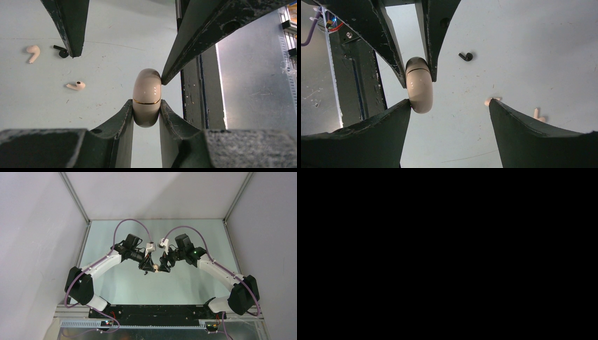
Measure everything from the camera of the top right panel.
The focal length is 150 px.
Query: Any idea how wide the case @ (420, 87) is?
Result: 2 cm
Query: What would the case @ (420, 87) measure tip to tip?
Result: 5 cm
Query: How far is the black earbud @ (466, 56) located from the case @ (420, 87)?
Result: 20 cm
